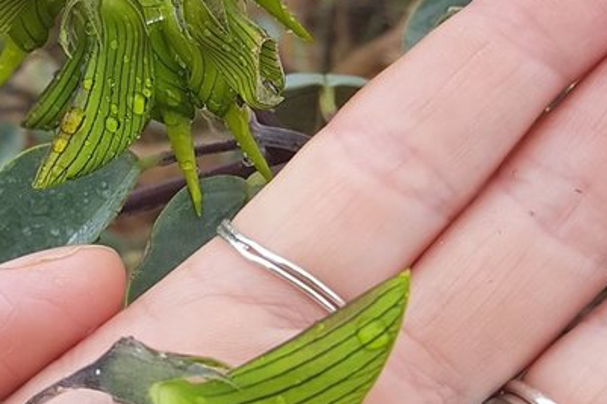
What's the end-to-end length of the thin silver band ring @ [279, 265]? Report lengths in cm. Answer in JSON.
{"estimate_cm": 2.0}
